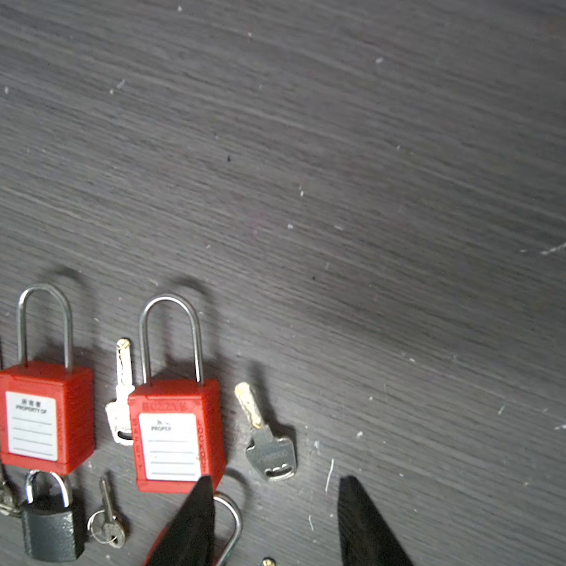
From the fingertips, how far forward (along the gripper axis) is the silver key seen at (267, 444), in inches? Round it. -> 2 inches.
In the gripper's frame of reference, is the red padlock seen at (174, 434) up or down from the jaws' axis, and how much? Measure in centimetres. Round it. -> Down: 3 centimetres.
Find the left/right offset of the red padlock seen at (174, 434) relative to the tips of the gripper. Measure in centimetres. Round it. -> Left: 5 centimetres.
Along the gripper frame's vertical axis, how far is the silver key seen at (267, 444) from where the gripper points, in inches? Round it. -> Down: 2 inches.
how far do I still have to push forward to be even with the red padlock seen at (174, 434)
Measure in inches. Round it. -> 2 inches.
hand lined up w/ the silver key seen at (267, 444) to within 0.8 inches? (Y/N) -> N.
